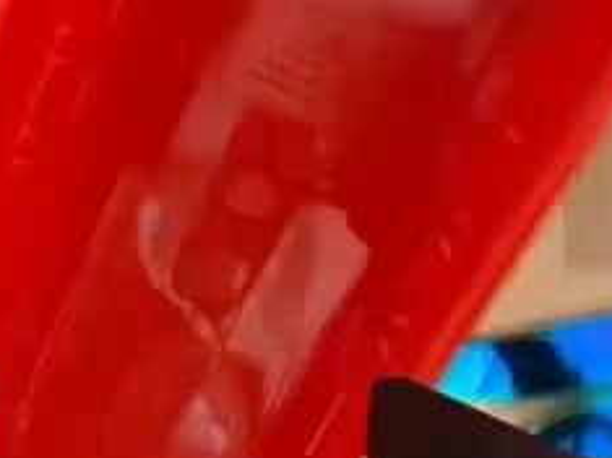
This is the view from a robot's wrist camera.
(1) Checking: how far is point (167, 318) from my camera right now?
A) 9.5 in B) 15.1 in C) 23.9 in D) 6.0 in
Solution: A
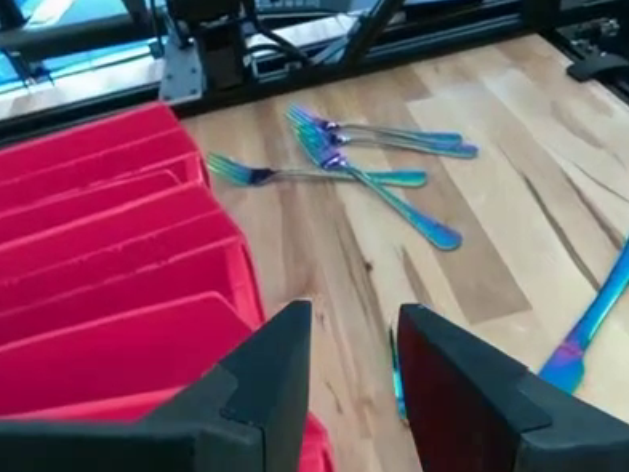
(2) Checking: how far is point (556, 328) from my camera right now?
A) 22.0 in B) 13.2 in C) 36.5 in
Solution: B
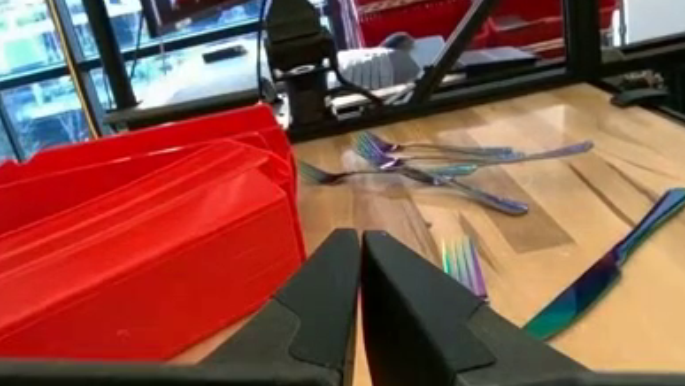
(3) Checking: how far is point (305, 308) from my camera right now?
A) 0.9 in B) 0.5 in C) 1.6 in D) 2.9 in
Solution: D
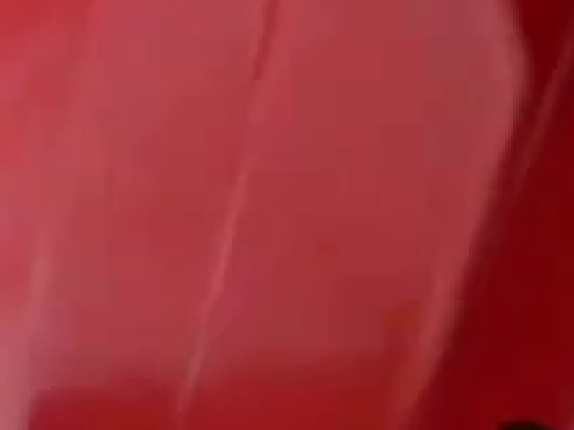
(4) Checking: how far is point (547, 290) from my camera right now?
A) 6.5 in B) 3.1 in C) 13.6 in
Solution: A
